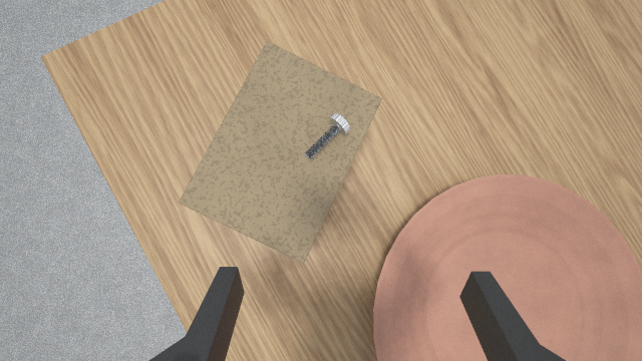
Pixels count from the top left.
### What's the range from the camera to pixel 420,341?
9.8in.

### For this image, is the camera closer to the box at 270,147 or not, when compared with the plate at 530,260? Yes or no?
Yes.

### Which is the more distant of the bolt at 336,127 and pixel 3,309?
Pixel 3,309.

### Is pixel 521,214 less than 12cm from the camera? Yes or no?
No.

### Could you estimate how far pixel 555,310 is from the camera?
10.4in.

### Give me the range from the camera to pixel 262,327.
9.7in.

